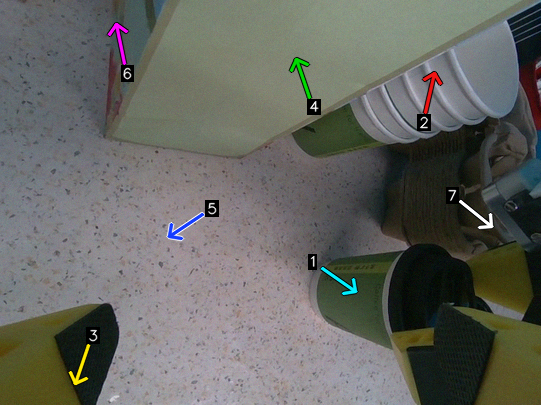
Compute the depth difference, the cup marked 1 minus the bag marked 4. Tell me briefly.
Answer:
Depth difference is 4.9 inches.
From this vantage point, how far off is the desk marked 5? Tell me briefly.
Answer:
Depth: 9.9 inches.
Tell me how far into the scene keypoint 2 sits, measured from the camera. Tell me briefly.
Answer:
I'd say 7.3 inches.
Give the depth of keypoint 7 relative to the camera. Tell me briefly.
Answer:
That's 10.5 inches.
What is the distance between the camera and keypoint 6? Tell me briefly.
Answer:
Estimated at 9.1 inches.
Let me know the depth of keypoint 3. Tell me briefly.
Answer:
The depth is 3.0 inches.
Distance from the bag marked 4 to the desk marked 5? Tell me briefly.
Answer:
My estimate is 6.6 inches.
